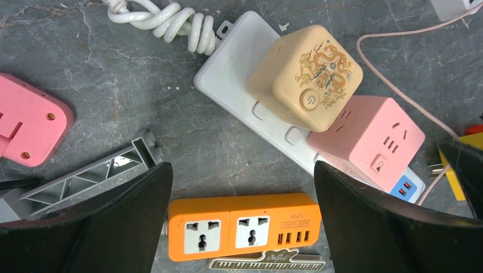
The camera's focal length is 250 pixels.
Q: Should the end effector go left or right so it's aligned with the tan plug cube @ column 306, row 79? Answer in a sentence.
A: Compared with the jaws, the tan plug cube @ column 306, row 79 is off to the right.
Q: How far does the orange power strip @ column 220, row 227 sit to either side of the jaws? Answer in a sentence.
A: The horizontal offset in the image from the tool tip to the orange power strip @ column 220, row 227 is 0.8 inches left.
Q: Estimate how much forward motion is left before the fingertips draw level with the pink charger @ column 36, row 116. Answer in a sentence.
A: In the pointing direction, the distance still to close between the jaws and the pink charger @ column 36, row 116 is 1.9 inches.
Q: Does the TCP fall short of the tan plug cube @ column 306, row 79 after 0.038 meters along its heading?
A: Yes
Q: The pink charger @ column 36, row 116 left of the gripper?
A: Yes
